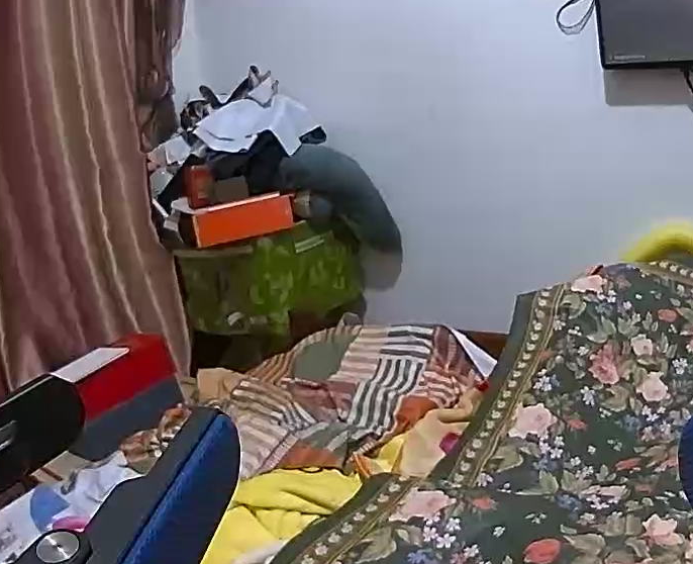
How far are the surface at [91, 166] and the surface at [62, 403] from each other? I need it in centimetres.
Roughly 187 cm.
Estimate the true distance between the surface at [655, 141] and the surface at [629, 271]. I need it in centimetres.
Roughly 72 cm.
please estimate depth for the surface at [62, 403]
I need it in centimetres.
Roughly 14 cm.
Give me the range from the camera to the surface at [629, 271]. I need it in centimetres.
Roughly 87 cm.
What's the distance from my viewpoint to the surface at [91, 166]? I need it in centimetres.
Roughly 182 cm.
